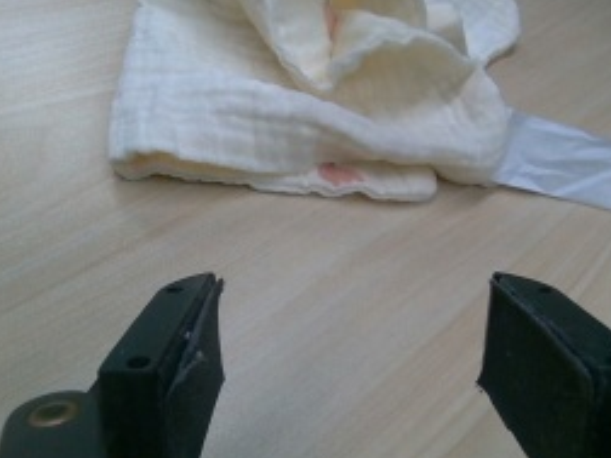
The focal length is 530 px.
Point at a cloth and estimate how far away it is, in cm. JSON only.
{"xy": [248, 119], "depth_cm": 18.9}
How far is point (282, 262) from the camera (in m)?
0.178
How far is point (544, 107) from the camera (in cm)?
27.0
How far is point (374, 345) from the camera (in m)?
0.167
